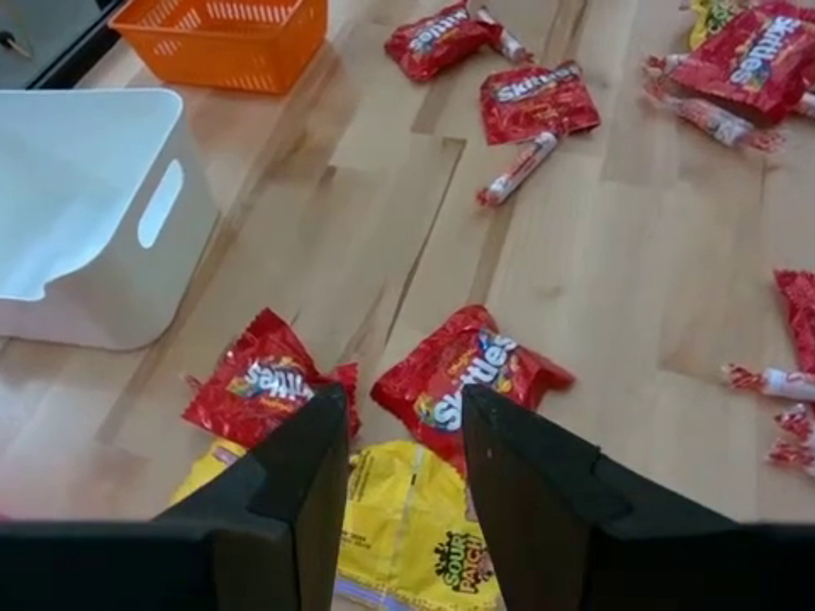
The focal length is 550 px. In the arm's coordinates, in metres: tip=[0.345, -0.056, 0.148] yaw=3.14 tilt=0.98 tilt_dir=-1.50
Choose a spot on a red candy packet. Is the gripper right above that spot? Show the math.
Red candy packet: at (267, 379)
Where the gripper would land: (417, 561)
Gap right in the picture ≈ -0.070 m
Gap up in the picture ≈ 0.086 m
Picture right, in the arm's axes = (cos(yaw), sin(yaw)) = (cos(3.14), sin(3.14)) = (-1.000, 0.002)
Picture up, in the arm's axes = (-sin(yaw), cos(yaw)) = (-0.002, -1.000)
Move = gap right * picture right + gap up * picture up = -0.070 * (-1.000, 0.002) + 0.086 * (-0.002, -1.000) = (0.070, -0.086) m
New position = tip + move = (0.345, -0.056) + (0.070, -0.086) = (0.415, -0.142) m
Distance to move = sqrt(0.070^2 + (-0.086)^2) = 0.111 m
Lined up (within 0.02 m)? 0.111 >= 0.02, so no
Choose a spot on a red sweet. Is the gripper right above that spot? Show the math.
Red sweet: at (533, 99)
Where the gripper would land: (417, 561)
Gap right in the picture ≈ 0.098 m
Gap up in the picture ≈ 0.289 m
Picture right, in the arm's axes = (cos(yaw), sin(yaw)) = (cos(3.14), sin(3.14)) = (-1.000, 0.002)
Picture up, in the arm's axes = (-sin(yaw), cos(yaw)) = (-0.002, -1.000)
Move = gap right * picture right + gap up * picture up = 0.098 * (-1.000, 0.002) + 0.289 * (-0.002, -1.000) = (-0.099, -0.289) m
New position = tip + move = (0.345, -0.056) + (-0.099, -0.289) = (0.246, -0.345) m
Distance to move = sqrt((-0.099)^2 + (-0.289)^2) = 0.305 m
Lined up (within 0.02 m)? 0.305 >= 0.02, so no
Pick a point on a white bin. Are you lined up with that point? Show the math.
White bin: at (39, 243)
Where the gripper would land: (417, 561)
Gap right in the picture ≈ -0.243 m
Gap up in the picture ≈ 0.207 m
Picture right, in the arm's axes = (cos(yaw), sin(yaw)) = (cos(3.14), sin(3.14)) = (-1.000, 0.002)
Picture up, in the arm's axes = (-sin(yaw), cos(yaw)) = (-0.002, -1.000)
Move = gap right * picture right + gap up * picture up = -0.243 * (-1.000, 0.002) + 0.207 * (-0.002, -1.000) = (0.243, -0.207) m
New position = tip + move = (0.345, -0.056) + (0.243, -0.207) = (0.588, -0.263) m
Distance to move = sqrt(0.243^2 + (-0.207)^2) = 0.319 m
Lined up (within 0.02 m)? 0.319 >= 0.02, so no
